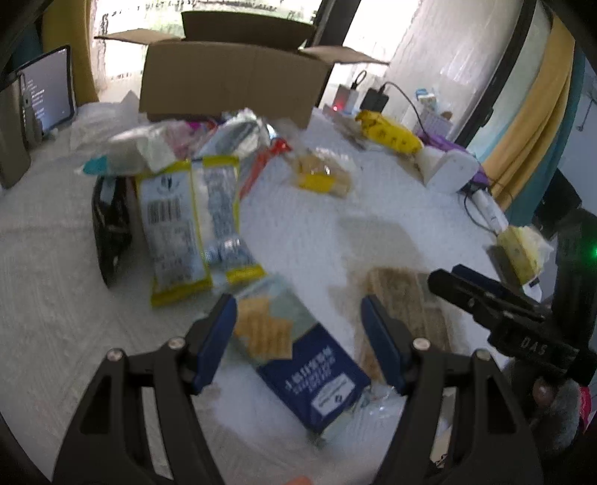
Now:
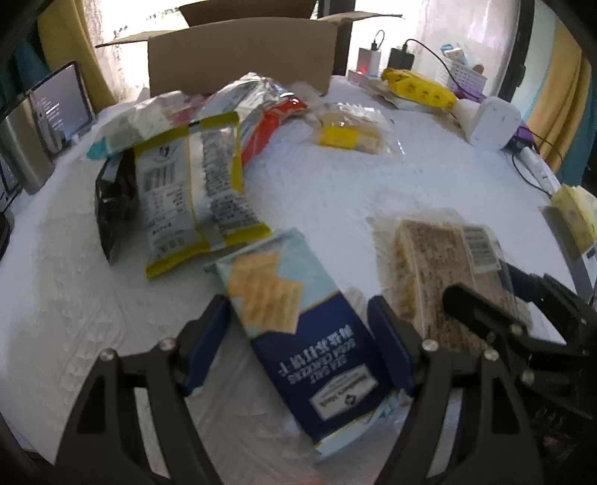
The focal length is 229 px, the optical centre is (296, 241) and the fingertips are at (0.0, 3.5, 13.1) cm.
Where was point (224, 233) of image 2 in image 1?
[226, 271]
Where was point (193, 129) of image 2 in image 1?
[196, 165]
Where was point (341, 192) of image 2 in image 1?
[317, 235]
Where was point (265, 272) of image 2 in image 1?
[261, 313]
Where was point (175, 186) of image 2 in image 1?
[182, 223]
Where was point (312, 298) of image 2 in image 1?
[300, 331]
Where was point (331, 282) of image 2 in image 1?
[312, 317]
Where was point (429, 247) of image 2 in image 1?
[391, 285]
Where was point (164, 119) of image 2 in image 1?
[171, 152]
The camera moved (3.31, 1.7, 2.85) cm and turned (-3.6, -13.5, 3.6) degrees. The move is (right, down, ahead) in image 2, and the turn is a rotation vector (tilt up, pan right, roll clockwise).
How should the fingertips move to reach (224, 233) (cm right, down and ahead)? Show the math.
Same point in image 1: (226, 271)
Lens distortion: small
Corrected for the turn = (226, 271) rotated by (3.6, 13.5, -3.6) degrees = (284, 258)
Shift in x = 284 − 224 = 60 px
Pixels from centre = 284 − 296 = -12 px
Depth = (focal length × move right − pixels from centre × move ahead) ÷ shift = (229 × 3.31 − (-12) × 2.85) ÷ 60 = (757.99 − (-34.2)) ÷ 60 = 792.19 ÷ 60 = 13.2 cm
Right of the camera ≈ -4.3 cm
Down from the camera ≈ -0.5 cm
Offset = (right, down, depth) − fingertips = (-4.3, -0.5, 13.2) − (0.0, 3.5, 13.1) = (-4.3, -4.0, 0.1) cm
Between the fingers? no
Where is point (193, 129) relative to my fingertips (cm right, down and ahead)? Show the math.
Same point in image 1: (196, 165)
Lens distortion: too large to triangulate
Depth by eye ≈ 14.3 cm
Right of the camera ≈ -7.6 cm
Down from the camera ≈ -8.3 cm
Offset = (right, down, depth) − fingertips = (-7.6, -8.3, 14.3) − (0.0, 3.5, 13.1) = (-7.6, -11.8, 1.2) cm
Between the fingers? no
